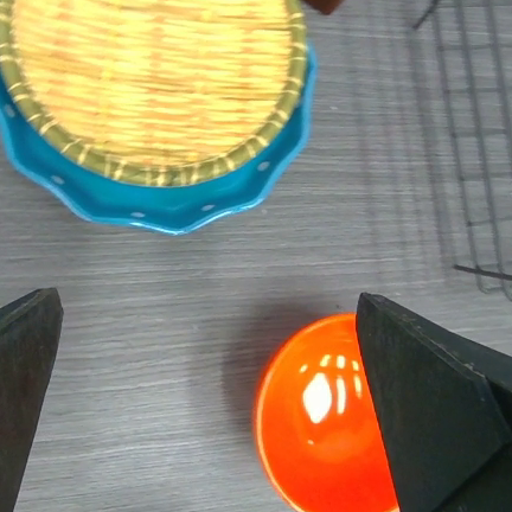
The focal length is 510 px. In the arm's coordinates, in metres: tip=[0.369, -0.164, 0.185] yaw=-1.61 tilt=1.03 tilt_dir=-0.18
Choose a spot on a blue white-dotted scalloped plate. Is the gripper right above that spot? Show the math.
Blue white-dotted scalloped plate: pixel (165, 209)
Spot straight below the gripper: (145, 308)
Gap right in the image ~ 0.008 m
Gap up in the image ~ 0.057 m
Image right, in the arm's axes = (cos(yaw), sin(yaw)) = (cos(-1.61), sin(-1.61)) = (-0.039, -0.999)
Image up, in the arm's axes = (-sin(yaw), cos(yaw)) = (0.999, -0.039)
Move = gap right * image right + gap up * image up = 0.008 * (-0.039, -0.999) + 0.057 * (0.999, -0.039) = (0.057, -0.010) m
New position = tip + move = (0.369, -0.164) + (0.057, -0.010) = (0.426, -0.174) m
Distance to move = sqrt(0.057**2 + (-0.010)**2) = 0.058 m
Lined up (within 0.02 m)? 0.058 >= 0.02, so no
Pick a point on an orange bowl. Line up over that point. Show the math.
Orange bowl: pixel (321, 452)
Spot straight below the gripper: (145, 308)
Gap right in the image ~ 0.100 m
Gap up in the image ~ -0.083 m
Image right, in the arm's axes = (cos(yaw), sin(yaw)) = (cos(-1.61), sin(-1.61)) = (-0.039, -0.999)
Image up, in the arm's axes = (-sin(yaw), cos(yaw)) = (0.999, -0.039)
Move = gap right * image right + gap up * image up = 0.100 * (-0.039, -0.999) + (-0.083) * (0.999, -0.039) = (-0.087, -0.097) m
New position = tip + move = (0.369, -0.164) + (-0.087, -0.097) = (0.282, -0.261) m
Distance to move = sqrt((-0.087)**2 + (-0.097)**2) = 0.130 m
Lined up already (within 0.02 m)? 0.130 >= 0.02, so no
